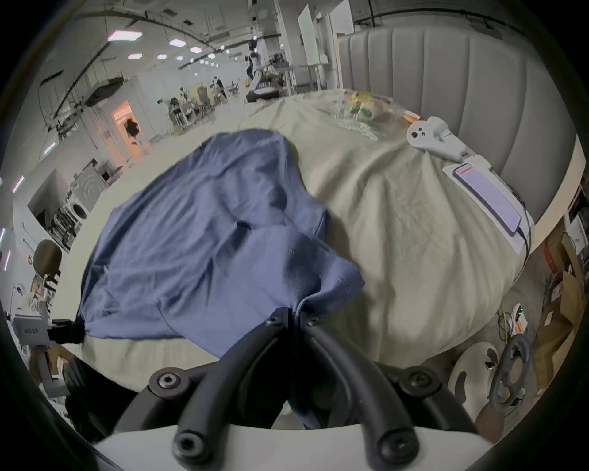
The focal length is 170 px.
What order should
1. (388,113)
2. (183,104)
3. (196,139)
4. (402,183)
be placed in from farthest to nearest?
1. (183,104)
2. (196,139)
3. (388,113)
4. (402,183)

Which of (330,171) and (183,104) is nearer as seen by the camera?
(330,171)

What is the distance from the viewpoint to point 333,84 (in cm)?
256.4

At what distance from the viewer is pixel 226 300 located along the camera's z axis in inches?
6.17

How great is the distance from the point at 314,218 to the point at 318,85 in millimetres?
4042

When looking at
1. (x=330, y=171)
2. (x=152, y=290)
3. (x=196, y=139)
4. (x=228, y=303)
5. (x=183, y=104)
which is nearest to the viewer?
(x=228, y=303)

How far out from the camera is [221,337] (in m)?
0.14

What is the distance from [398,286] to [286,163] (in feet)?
0.82

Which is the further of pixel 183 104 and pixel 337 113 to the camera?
pixel 183 104

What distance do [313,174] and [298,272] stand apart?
199mm

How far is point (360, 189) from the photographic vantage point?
0.23 meters

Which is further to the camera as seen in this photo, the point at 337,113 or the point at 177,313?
the point at 337,113

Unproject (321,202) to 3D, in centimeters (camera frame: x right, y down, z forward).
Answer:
(3.7, -4.4, 22.9)

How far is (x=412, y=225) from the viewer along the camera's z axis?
0.18 meters

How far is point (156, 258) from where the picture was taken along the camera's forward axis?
220 millimetres

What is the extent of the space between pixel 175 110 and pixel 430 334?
6794 millimetres

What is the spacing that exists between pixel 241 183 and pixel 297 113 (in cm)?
42.0

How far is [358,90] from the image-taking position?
2.088 ft

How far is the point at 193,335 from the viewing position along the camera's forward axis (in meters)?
0.14

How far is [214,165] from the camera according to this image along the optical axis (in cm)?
34.3

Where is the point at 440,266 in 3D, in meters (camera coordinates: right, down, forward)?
(0.160, 0.034, 0.146)

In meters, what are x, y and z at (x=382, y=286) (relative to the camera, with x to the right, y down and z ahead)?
(0.086, 0.050, 0.152)

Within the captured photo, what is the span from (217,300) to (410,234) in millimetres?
229
